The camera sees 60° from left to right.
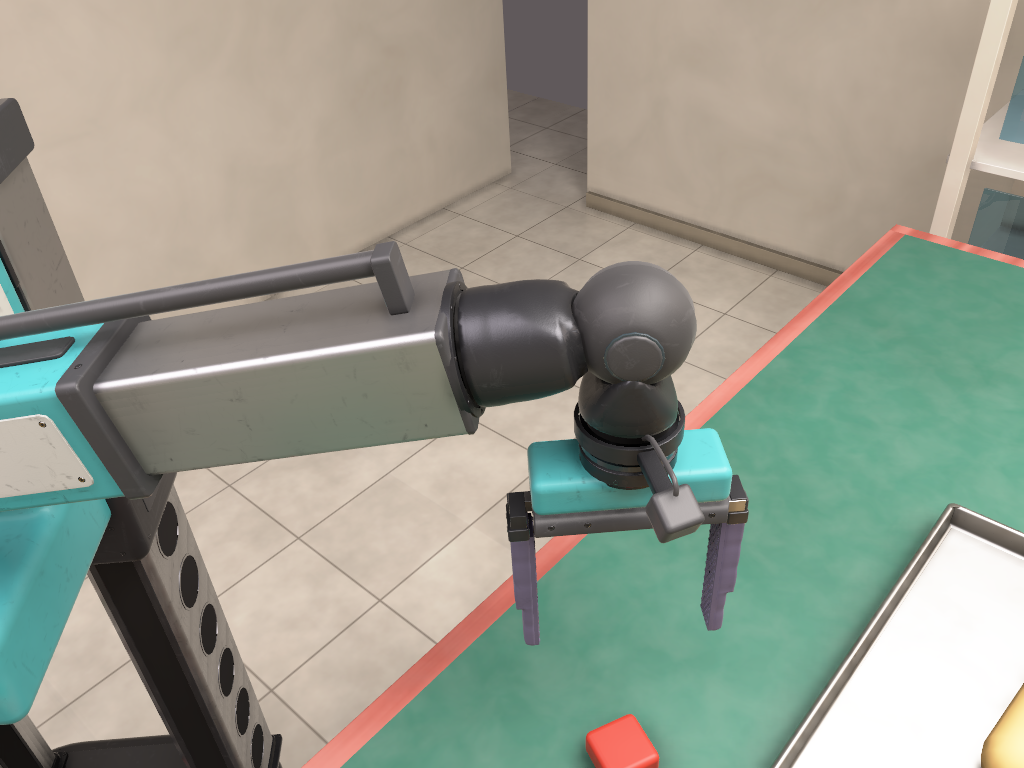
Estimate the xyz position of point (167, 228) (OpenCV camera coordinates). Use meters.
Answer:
(-1.052, -0.475, 2.696)

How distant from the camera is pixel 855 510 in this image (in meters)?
1.008

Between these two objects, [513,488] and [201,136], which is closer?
[513,488]

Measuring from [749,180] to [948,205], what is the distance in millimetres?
1244

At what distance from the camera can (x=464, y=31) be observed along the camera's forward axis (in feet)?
10.857

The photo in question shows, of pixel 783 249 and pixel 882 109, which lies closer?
pixel 882 109

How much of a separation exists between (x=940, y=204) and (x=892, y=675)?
1282mm

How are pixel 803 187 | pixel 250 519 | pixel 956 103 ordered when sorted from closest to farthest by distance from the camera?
pixel 250 519
pixel 956 103
pixel 803 187

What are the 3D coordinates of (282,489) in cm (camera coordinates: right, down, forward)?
(-60.2, 27.7, 231.6)

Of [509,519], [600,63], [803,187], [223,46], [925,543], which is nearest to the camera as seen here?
[509,519]

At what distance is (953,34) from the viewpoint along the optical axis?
236.0cm

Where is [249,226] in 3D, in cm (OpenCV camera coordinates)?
(-86.7, -52.0, 291.6)

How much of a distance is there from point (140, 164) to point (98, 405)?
227.8 cm

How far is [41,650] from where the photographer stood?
2.446 feet

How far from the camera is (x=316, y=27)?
282.4 centimetres

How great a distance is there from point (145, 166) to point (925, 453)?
228.2 cm

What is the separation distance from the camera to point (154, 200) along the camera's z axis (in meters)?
2.629

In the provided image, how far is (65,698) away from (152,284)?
1.320m

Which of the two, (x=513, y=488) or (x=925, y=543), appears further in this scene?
(x=513, y=488)

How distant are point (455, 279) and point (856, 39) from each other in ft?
7.982

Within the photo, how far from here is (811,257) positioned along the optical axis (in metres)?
2.980

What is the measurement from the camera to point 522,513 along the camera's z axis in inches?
23.30

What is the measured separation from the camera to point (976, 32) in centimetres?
232.2
